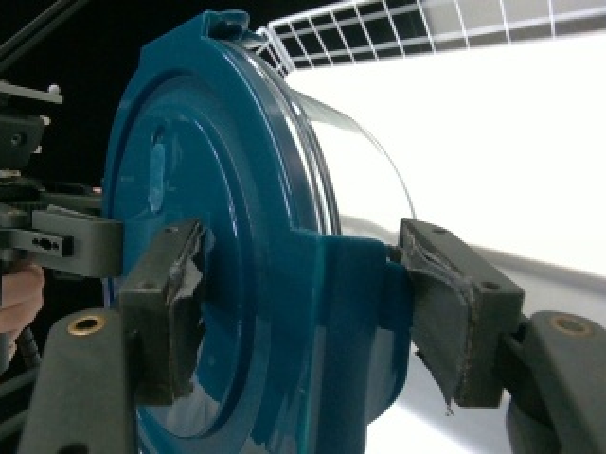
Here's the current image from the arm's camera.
1. dist the surface at (55,430) to the surface at (317,432)?
A: 4.5 centimetres B: 2.3 centimetres
A
2. So how far away from us is the surface at (2,171) in this picture?
A: 12.0 centimetres B: 37.2 centimetres C: 21.1 centimetres
C
3. Can you estimate how far the surface at (8,203) is from the surface at (144,31)?
A: 100.3 centimetres B: 57.6 centimetres C: 174.5 centimetres D: 33.1 centimetres
A
4. camera to the surface at (8,203) distance pls
A: 11.7 centimetres B: 20.0 centimetres
B
5. What depth would a depth sensor at the camera report for the surface at (256,250)?
A: 12.6 centimetres B: 8.6 centimetres
B
